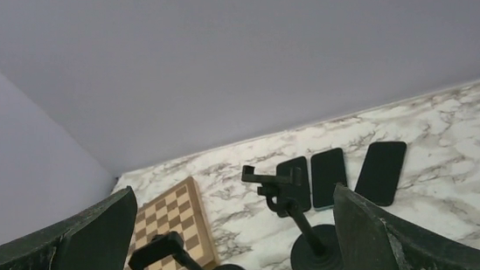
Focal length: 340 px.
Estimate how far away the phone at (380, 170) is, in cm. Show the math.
True span ≈ 7.3 cm
Endpoints: (362, 166), (400, 176)
Apparent span = √((400 - 362)² + (176 - 166)²) = 39 px
Distance = focal length · true span / apparent span = 340 · 7.3 / 39 = 63.6 cm
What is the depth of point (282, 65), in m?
0.753
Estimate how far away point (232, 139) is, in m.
0.939
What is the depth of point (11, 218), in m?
0.845
